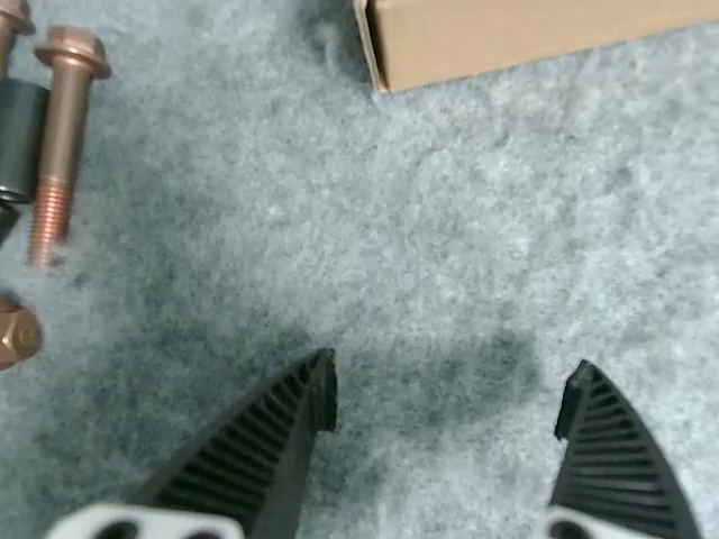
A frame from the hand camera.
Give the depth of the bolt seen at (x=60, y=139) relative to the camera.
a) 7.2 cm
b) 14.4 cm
b
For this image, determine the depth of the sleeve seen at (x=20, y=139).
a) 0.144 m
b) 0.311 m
a
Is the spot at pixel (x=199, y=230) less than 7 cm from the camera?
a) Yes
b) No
b
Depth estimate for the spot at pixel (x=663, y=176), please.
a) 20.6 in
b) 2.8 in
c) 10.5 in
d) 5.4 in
d
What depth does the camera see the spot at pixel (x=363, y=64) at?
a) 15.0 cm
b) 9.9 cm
a
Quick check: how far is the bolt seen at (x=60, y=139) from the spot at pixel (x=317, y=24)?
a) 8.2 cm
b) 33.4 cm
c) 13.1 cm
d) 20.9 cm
a
